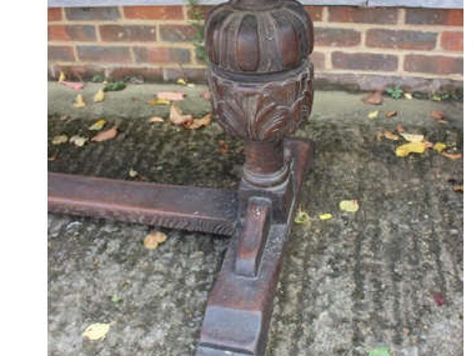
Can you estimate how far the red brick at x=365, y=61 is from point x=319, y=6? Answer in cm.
I'd say 22 centimetres.
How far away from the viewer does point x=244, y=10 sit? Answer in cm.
Approximately 193 centimetres.
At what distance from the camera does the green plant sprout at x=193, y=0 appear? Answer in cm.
270 centimetres from the camera.
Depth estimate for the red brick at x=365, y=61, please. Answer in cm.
The red brick at x=365, y=61 sits about 275 centimetres away.
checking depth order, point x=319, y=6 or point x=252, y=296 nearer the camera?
Should be point x=252, y=296.
